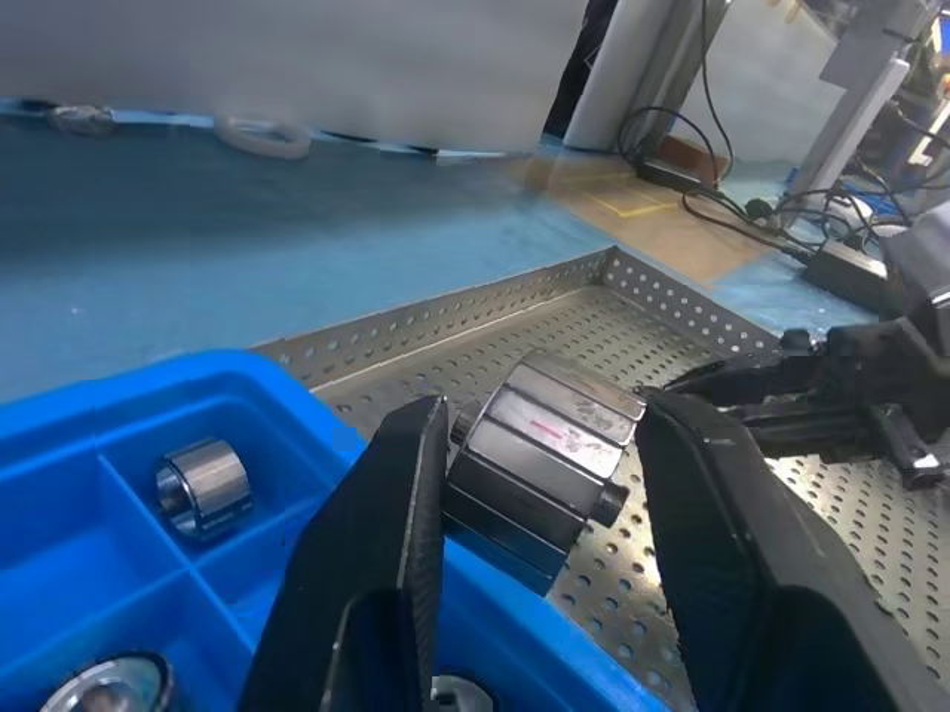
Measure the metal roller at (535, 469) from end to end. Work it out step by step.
Real size ≈ 3.4 cm
Opposite edges: (481, 554), (596, 375)
Size in the image = sqrt((596 - 481)^2 + (554 - 375)^2) = 213 px
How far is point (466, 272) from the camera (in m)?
0.490
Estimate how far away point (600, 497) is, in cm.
8.6
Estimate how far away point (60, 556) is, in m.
0.180
